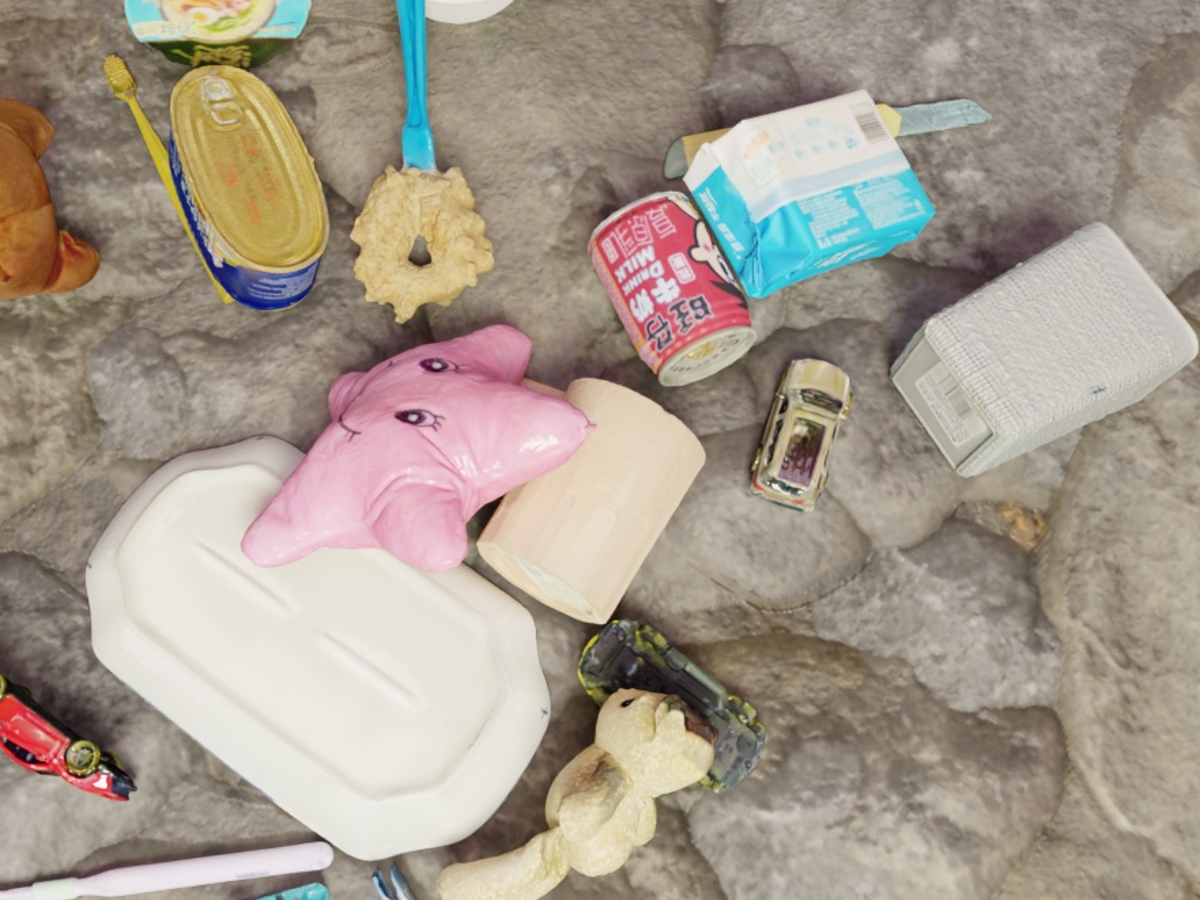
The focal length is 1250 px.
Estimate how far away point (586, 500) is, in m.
0.628
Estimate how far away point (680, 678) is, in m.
0.631
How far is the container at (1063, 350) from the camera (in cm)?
68.3
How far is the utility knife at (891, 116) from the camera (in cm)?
77.4
